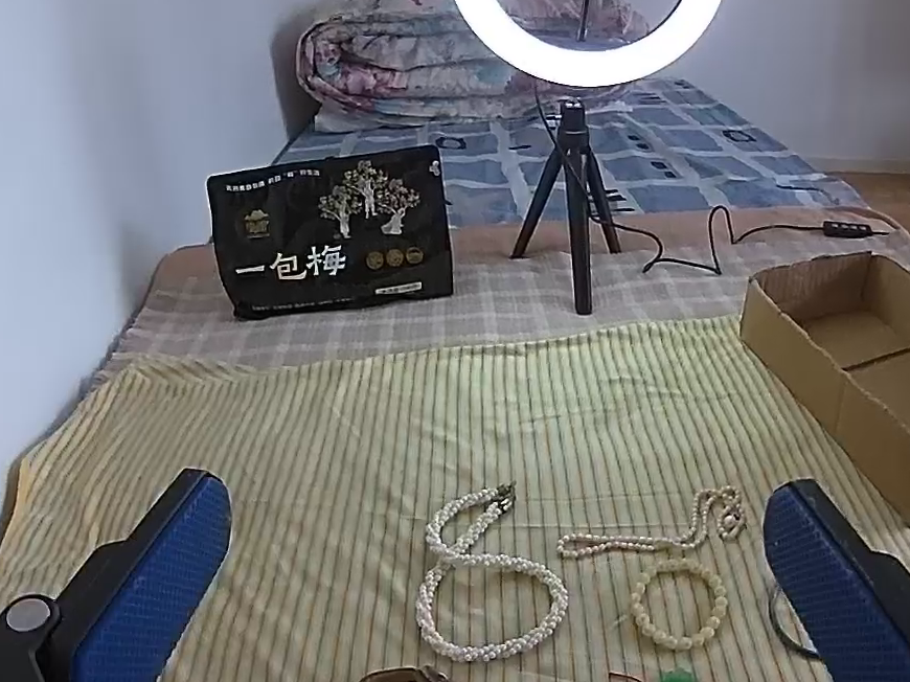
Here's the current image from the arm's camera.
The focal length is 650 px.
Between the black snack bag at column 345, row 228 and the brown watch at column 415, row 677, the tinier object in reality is the brown watch.
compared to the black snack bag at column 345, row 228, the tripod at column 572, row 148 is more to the right in this shot.
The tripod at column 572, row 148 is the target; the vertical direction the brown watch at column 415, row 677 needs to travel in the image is up.
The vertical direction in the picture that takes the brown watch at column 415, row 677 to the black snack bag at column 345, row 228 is up.
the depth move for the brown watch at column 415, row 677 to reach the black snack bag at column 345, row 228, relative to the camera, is farther
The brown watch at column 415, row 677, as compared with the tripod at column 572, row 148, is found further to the left in the image.
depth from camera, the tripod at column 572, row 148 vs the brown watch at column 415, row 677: farther
